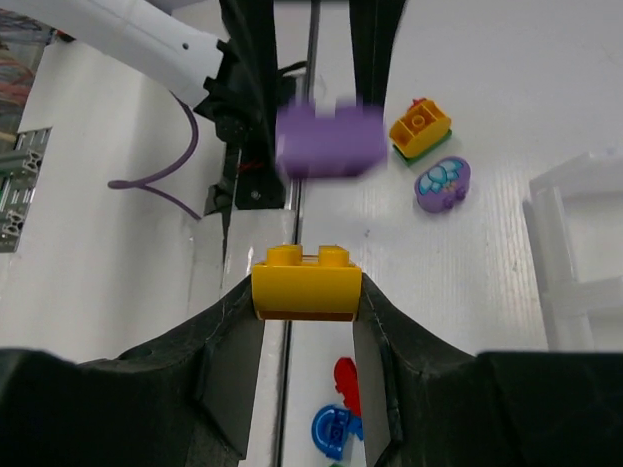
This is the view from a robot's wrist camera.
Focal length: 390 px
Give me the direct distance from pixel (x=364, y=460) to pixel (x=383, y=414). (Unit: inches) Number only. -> 15.0
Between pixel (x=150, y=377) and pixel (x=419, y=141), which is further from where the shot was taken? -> pixel (x=419, y=141)
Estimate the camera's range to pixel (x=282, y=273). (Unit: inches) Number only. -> 4.5
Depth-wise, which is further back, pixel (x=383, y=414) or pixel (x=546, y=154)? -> pixel (x=546, y=154)
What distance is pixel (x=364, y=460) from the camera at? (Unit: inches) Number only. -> 15.3
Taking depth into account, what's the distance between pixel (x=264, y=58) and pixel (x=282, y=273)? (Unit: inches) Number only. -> 2.9
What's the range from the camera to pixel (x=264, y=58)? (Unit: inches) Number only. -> 5.2
